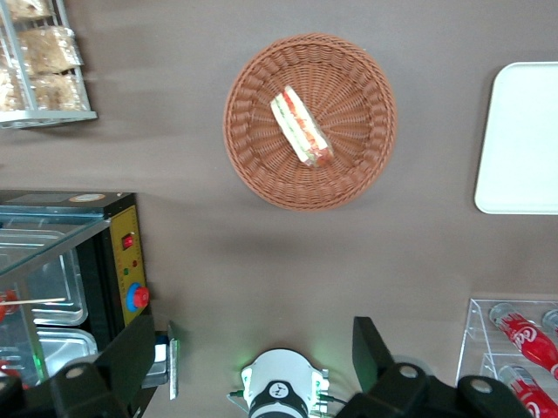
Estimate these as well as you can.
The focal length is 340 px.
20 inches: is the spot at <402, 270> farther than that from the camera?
Yes.
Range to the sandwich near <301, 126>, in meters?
0.533
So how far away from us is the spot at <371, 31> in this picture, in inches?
22.6
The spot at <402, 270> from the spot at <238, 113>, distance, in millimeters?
452
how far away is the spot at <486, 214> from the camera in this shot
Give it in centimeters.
65.3
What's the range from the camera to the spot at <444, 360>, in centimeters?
75.6
